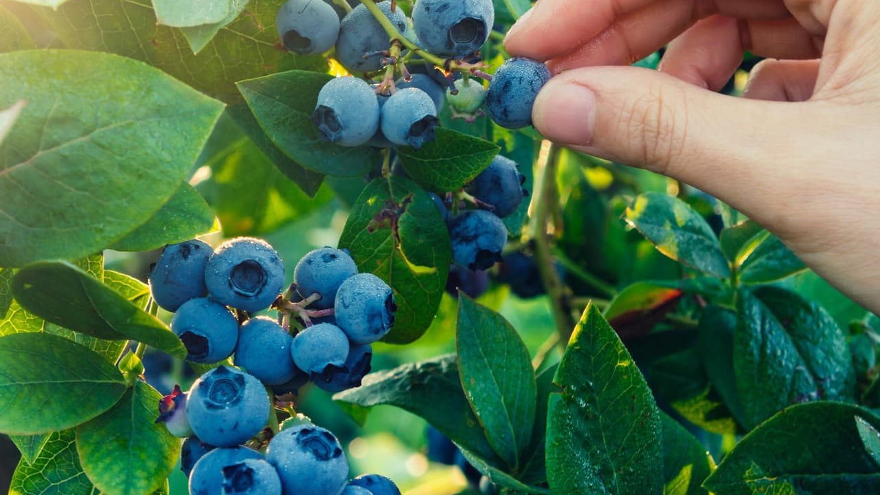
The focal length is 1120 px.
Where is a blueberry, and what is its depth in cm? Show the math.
Pixel: (227, 406)
Edges: (186, 407), (269, 405)
Size in the image = sqrt((269 - 186)^2 + (407 - 405)^2) = 83 px
Real size ≈ 1.7 cm
Depth = focal length * real size / size in the image = 1120 * 1.7 / 83 = 22.9 cm
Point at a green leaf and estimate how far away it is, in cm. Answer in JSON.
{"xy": [69, 131], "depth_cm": 21.4}
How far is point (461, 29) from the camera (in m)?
0.260
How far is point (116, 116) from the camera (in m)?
0.214
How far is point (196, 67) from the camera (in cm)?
26.5
